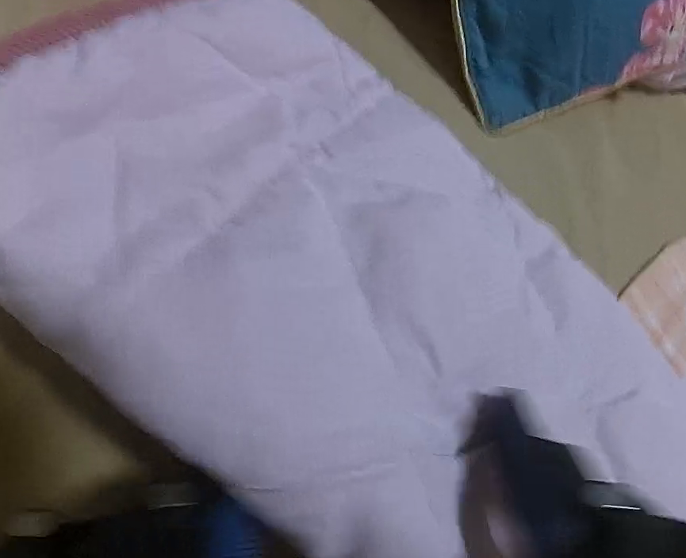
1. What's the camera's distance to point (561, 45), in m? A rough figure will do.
It's about 0.23 meters away.
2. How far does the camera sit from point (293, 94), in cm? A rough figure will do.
14 centimeters from the camera.
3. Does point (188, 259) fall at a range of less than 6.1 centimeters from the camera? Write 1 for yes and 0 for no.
0
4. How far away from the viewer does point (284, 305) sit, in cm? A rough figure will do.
10 centimeters.
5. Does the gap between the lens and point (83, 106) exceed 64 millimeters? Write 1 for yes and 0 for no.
1
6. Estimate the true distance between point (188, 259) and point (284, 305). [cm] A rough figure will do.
Estimated: 2 centimeters.
